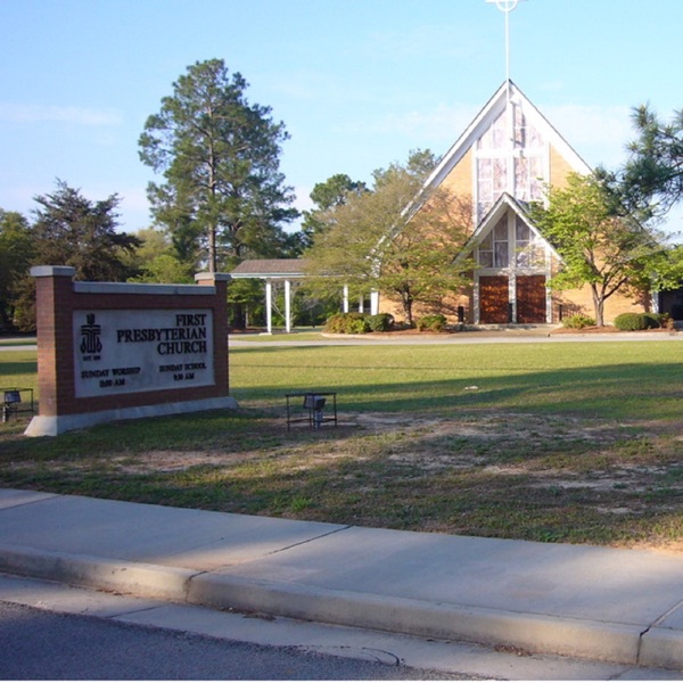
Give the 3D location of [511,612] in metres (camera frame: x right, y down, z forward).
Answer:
(1.03, 1.64, 5.77)

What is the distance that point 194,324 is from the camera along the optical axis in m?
16.6

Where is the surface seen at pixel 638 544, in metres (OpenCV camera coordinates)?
(2.26, 1.55, 7.29)

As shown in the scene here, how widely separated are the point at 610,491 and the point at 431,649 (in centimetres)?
406

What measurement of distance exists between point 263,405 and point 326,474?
277 inches

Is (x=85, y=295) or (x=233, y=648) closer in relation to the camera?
(x=233, y=648)

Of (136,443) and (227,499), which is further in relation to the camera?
(136,443)

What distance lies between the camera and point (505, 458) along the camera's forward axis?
36.0 ft

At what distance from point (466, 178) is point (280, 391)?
3494 centimetres

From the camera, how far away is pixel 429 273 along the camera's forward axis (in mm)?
49500

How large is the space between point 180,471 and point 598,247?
39640mm

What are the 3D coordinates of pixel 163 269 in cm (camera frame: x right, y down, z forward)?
(-1276, -518, 6850)

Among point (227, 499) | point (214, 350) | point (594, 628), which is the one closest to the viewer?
point (594, 628)

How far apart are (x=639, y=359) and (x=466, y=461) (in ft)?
55.0

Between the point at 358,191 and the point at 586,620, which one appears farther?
the point at 358,191

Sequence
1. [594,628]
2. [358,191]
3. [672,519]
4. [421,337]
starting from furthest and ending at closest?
[358,191] → [421,337] → [672,519] → [594,628]

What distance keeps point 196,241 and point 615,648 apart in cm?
7217

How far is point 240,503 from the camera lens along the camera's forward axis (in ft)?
30.4

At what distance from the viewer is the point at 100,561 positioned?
7258 millimetres

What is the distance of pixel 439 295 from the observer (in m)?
51.8

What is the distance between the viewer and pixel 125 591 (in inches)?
275

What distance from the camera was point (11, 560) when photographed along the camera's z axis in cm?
766

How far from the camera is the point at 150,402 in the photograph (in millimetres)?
15742
